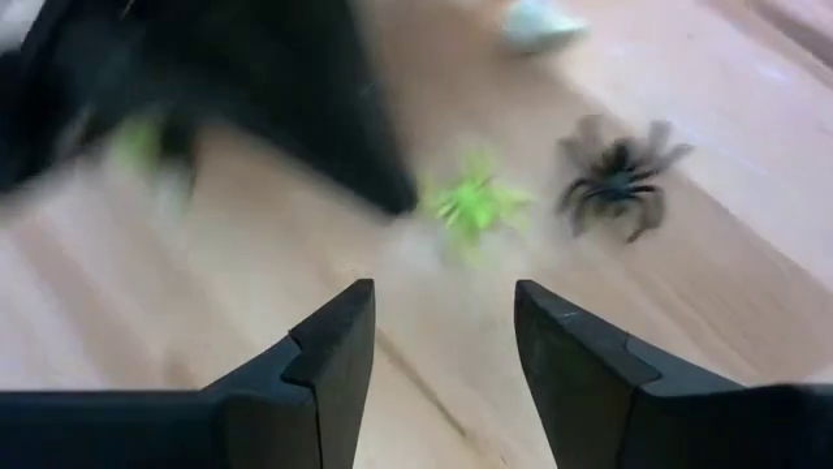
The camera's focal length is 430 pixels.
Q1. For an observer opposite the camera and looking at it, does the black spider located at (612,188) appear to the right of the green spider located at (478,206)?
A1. no

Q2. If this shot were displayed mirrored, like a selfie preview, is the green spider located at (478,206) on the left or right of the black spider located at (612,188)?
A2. right

